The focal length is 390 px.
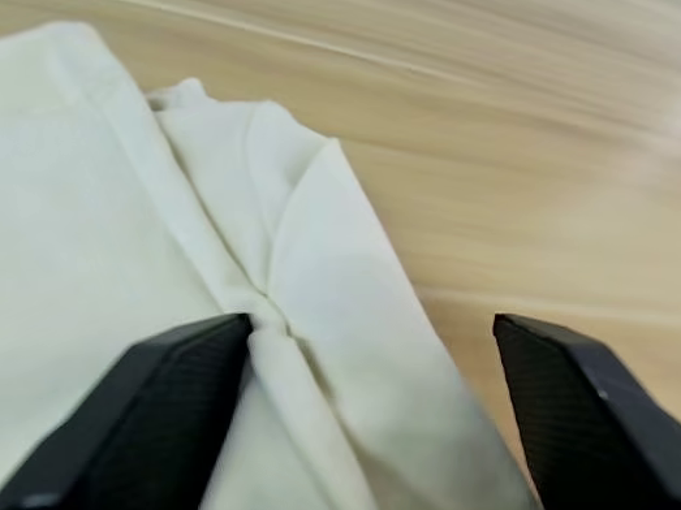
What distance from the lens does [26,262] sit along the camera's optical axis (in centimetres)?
9.8

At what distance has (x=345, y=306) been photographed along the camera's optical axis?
3.81 inches

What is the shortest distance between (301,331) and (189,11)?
0.155 meters

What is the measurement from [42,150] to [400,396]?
0.119 meters

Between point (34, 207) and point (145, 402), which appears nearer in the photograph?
point (145, 402)

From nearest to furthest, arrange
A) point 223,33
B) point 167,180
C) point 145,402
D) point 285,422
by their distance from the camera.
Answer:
point 145,402 < point 285,422 < point 167,180 < point 223,33

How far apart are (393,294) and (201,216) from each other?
5.9cm

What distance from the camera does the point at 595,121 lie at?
20.7 cm

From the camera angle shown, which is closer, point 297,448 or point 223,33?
point 297,448

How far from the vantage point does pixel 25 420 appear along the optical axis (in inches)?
2.95

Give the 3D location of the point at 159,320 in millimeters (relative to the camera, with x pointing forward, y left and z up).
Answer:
(97, 45, -16)

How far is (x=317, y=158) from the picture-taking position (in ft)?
0.390

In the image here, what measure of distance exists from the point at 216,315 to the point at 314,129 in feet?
0.290

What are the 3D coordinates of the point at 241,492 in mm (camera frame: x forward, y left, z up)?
(75, 20, -48)

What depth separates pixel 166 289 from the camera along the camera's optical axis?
0.339 ft

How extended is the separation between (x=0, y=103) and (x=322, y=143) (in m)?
0.097

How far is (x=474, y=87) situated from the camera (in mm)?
198

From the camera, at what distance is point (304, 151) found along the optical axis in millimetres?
123

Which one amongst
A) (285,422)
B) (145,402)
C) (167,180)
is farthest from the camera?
(167,180)

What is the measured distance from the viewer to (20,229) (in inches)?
4.02

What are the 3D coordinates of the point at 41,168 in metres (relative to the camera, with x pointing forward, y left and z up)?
(0.112, 0.083, 0.024)

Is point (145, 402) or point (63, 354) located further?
point (63, 354)

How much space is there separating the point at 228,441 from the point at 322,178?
0.072 meters
